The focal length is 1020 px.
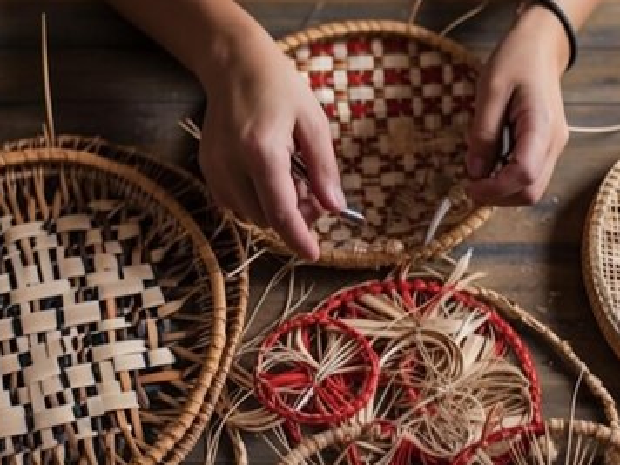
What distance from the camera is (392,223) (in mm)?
1027

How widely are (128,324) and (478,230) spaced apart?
1.19 ft

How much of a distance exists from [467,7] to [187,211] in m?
0.39

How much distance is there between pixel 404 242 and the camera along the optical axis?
3.32ft

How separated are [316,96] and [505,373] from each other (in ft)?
1.11

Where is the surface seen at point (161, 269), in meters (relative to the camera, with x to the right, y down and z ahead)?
(-0.15, 0.04, 1.02)

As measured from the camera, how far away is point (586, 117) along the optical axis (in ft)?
3.58

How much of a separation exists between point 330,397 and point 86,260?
279 mm

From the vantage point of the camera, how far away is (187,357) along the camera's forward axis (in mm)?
974

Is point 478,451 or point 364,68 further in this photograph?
point 364,68

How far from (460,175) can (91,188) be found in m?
0.38

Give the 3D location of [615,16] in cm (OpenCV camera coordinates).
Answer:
(34, -24, 113)

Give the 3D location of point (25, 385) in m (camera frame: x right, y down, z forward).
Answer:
(-0.27, 0.14, 0.97)

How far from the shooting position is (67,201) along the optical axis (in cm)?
104

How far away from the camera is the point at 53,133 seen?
3.57 feet

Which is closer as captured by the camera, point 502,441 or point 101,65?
point 502,441

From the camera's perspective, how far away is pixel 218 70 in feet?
3.23

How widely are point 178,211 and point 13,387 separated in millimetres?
228

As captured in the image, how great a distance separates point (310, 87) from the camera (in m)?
1.06

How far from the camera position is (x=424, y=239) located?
101 cm
